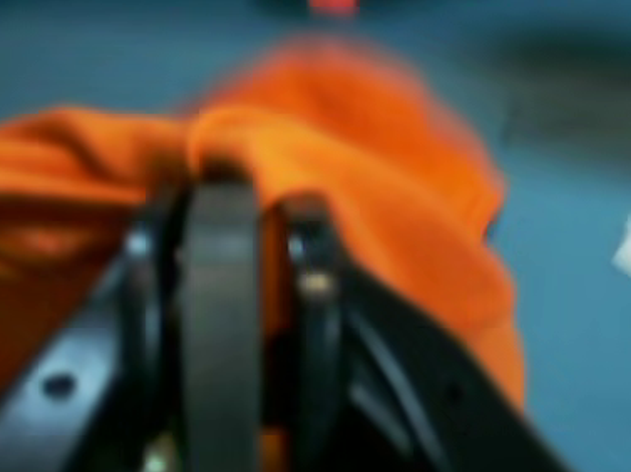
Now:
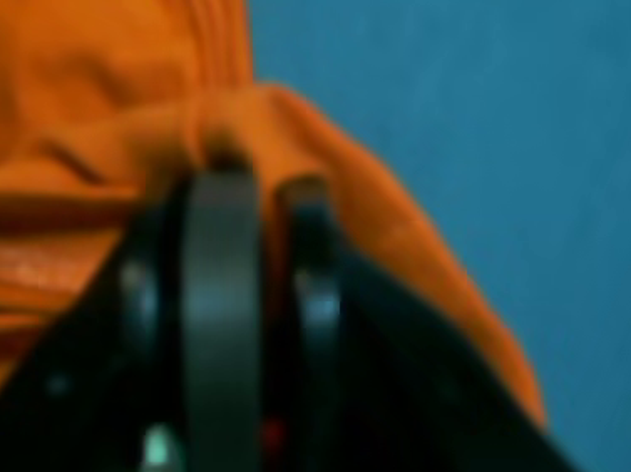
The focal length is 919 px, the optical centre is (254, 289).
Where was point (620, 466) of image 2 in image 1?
out of view
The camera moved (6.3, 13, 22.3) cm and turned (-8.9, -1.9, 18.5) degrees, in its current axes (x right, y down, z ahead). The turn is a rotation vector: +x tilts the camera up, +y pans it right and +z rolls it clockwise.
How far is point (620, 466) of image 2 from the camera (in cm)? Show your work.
In image 1: out of view, so can't triangulate
Depth by eye ≈ 13.1 cm
